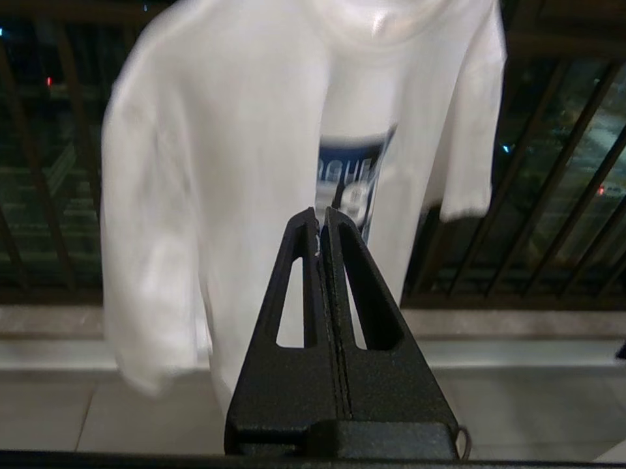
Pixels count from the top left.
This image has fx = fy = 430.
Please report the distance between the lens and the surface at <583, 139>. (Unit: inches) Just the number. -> 43.9
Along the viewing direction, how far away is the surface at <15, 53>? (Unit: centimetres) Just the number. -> 82.5
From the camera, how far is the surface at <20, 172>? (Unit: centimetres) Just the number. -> 100.5
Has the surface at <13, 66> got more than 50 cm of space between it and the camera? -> Yes
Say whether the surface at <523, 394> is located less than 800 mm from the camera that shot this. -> No
